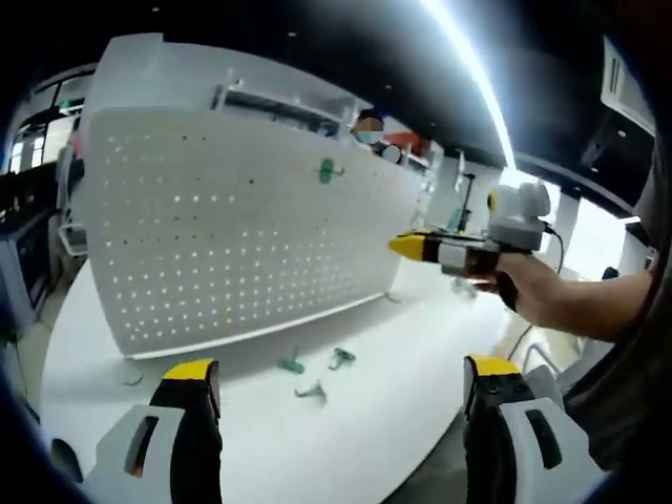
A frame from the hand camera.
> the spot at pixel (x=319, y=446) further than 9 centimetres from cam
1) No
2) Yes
2
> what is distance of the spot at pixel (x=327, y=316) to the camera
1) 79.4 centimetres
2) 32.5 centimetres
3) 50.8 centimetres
3
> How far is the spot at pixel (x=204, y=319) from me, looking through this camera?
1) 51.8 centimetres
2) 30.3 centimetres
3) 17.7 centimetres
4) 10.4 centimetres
2
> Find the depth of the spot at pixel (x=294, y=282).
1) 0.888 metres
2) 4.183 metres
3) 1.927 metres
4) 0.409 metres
4
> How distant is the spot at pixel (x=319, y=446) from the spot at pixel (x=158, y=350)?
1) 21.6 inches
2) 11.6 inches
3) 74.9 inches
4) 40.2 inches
2
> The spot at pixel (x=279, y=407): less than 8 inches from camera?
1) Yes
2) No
2
